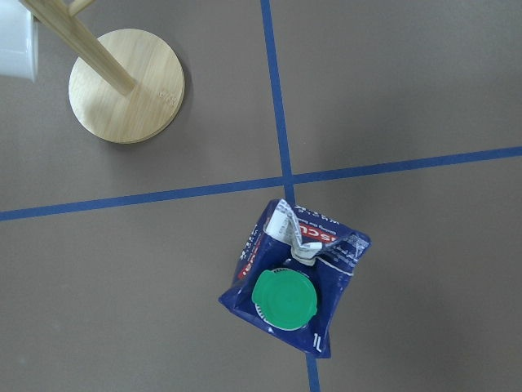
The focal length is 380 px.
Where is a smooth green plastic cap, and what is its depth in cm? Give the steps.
Pixel: (285, 296)
Endpoints: (252, 299), (316, 299)
Size in the image = 316 - 252 = 64 px
Actual size: about 3.4 cm
Distance from the camera = focal length * actual size / size in the image = 380 * 3.4 / 64 = 20.2 cm
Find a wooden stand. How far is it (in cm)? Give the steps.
Pixel: (127, 81)
Endpoints: (70, 76), (155, 36)
Size in the image = sqrt((155 - 70)^2 + (76 - 36)^2) = 94 px
Actual size: about 10.4 cm
Distance from the camera = focal length * actual size / size in the image = 380 * 10.4 / 94 = 42.0 cm
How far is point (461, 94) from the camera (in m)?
0.407
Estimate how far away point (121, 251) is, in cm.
40.8
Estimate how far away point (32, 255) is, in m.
0.413
